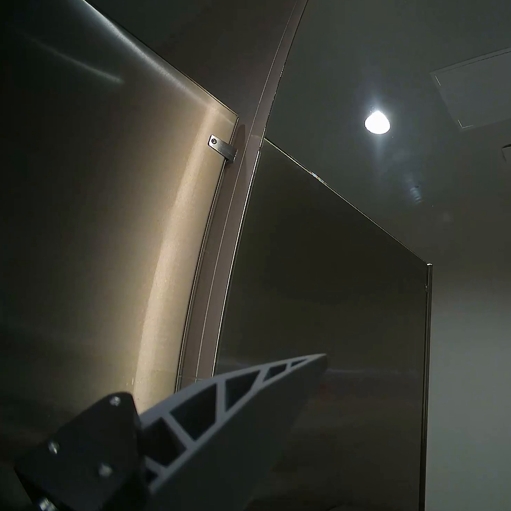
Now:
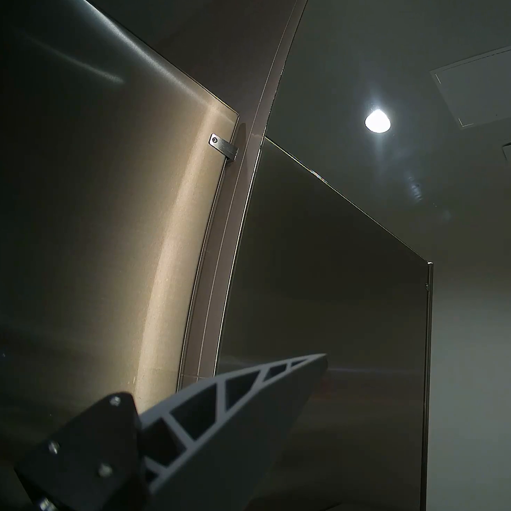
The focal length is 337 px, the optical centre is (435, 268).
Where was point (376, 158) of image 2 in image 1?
[376, 160]
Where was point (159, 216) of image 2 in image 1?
[158, 217]
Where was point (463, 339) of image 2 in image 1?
[462, 341]
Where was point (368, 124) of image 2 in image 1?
[367, 125]
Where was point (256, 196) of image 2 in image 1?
[255, 197]
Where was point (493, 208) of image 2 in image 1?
[492, 210]
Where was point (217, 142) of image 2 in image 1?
[217, 143]
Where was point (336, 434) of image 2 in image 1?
[335, 436]
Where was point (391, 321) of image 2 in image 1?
[390, 322]
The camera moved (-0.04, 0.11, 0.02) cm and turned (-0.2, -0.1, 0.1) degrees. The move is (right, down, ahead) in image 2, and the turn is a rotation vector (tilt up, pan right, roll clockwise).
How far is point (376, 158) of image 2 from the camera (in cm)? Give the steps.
Same point in image 1: (376, 160)
Lens distortion: small
With the camera's turn undone = (376, 160) rotated by (0.2, 0.1, -0.1) degrees = (376, 159)
Parallax in y = 159 − 158 = 1 px, too small to triangulate
Estimated depth ≈ 225.5 cm
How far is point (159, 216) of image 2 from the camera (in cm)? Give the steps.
Same point in image 1: (158, 217)
Lens distortion: too large to triangulate
Estimated depth ≈ 54.1 cm
